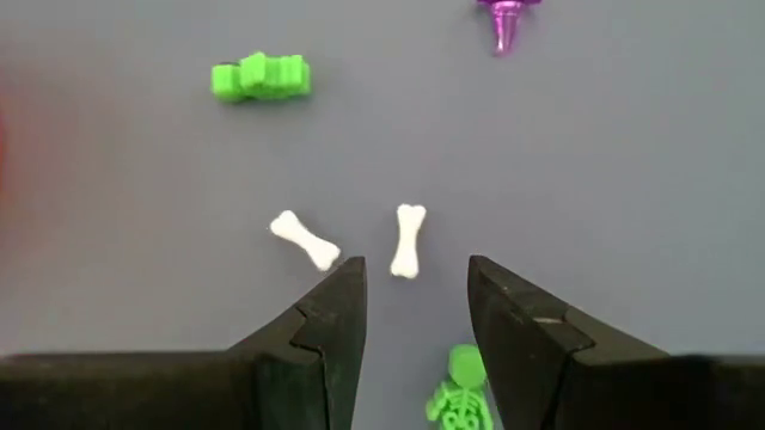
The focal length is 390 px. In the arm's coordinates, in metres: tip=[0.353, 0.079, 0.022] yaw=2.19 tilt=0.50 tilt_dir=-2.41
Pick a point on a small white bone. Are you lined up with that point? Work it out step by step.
Small white bone: at (288, 227)
Going straight down, the gripper lands at: (416, 276)
Offset right in the picture ≈ -0.044 m
Offset up in the picture ≈ 0.018 m
Picture right, in the arm's axes = (cos(yaw), sin(yaw)) = (cos(2.19), sin(2.19)) = (-0.580, 0.814)
Picture up, in the arm's axes = (-sin(yaw), cos(yaw)) = (-0.814, -0.580)
Move = offset right × picture right + offset up × picture up = -0.044 × (-0.580, 0.814) + 0.018 × (-0.814, -0.580) = (0.011, -0.046) m
Goal = tip + move = (0.353, 0.079) + (0.011, -0.046) = (0.364, 0.033) m
Distance to move = √(0.011² + (-0.046)²) = 0.047 m
Lined up (within 0.02 m)? 0.047 ≥ 0.02, so no
